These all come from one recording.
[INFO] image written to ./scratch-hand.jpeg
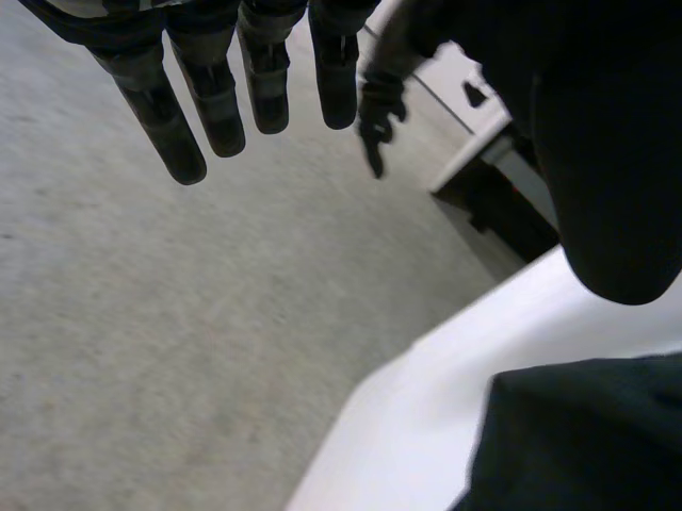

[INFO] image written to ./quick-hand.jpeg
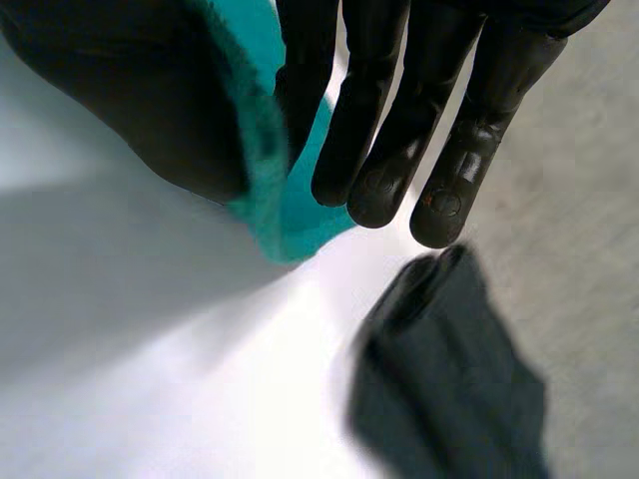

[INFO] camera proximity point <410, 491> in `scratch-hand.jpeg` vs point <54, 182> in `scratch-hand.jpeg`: point <410, 491> in `scratch-hand.jpeg`
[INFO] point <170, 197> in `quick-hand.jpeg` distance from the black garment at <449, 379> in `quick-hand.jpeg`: 8 in
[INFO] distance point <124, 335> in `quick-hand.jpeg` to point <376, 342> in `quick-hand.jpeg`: 6 in
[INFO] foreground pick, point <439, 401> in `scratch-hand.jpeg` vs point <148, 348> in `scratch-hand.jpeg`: point <439, 401> in `scratch-hand.jpeg`
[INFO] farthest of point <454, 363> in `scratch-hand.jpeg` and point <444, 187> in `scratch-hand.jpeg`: point <444, 187> in `scratch-hand.jpeg`
